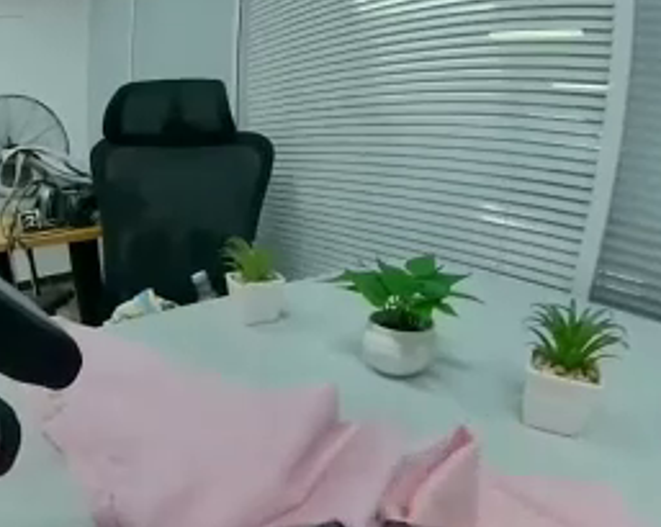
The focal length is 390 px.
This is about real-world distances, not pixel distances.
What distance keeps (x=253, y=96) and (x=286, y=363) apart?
1114 millimetres

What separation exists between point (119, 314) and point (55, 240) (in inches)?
14.09

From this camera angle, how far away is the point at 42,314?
0.489ft

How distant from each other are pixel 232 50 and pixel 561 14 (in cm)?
102.5

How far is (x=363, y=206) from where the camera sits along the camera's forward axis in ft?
3.121

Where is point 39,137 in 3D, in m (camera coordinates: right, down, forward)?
(-1.840, -0.860, 2.213)

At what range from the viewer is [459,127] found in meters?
0.744

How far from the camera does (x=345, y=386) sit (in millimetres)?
288

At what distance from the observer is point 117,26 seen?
214.0cm

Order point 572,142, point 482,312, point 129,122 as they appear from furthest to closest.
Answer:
point 129,122 → point 572,142 → point 482,312

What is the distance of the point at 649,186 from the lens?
0.512 metres

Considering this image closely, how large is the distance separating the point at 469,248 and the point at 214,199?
0.693 m

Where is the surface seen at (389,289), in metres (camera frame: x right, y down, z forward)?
(0.045, 0.019, 0.296)

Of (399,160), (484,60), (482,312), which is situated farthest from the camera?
(399,160)

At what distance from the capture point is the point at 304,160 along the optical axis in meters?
1.088

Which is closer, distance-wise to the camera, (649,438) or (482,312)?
(649,438)

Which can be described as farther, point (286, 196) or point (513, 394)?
point (286, 196)

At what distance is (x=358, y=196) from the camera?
958 mm

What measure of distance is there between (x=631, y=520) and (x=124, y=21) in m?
2.793

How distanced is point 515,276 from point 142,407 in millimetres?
660

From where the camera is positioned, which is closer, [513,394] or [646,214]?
[513,394]

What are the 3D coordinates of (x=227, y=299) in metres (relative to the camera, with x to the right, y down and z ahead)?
(-0.130, 0.043, 0.485)

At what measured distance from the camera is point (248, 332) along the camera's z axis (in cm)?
38.5
